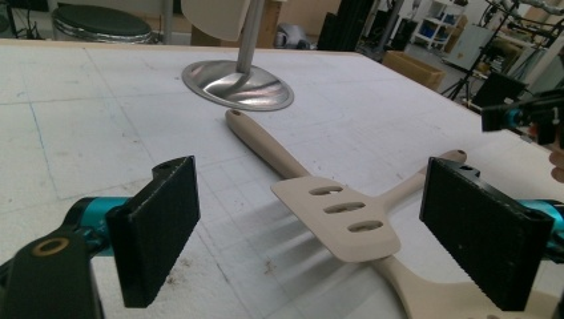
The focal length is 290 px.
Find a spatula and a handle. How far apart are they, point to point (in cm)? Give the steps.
Spatula: pixel (341, 214), depth: about 18.2 cm
Handle: pixel (245, 128), depth: about 27.6 cm
Gap in the image plane: about 9.7 cm
Depth gap = 27.6 - 18.2 = 9.4 cm
Straight-line distance = sqrt(gap in the image plane^2 + depth gap^2) = sqrt(9.7^2 + 9.4^2) = 13.5 cm
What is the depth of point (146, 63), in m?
0.37
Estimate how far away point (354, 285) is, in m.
0.19
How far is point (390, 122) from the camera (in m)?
0.42
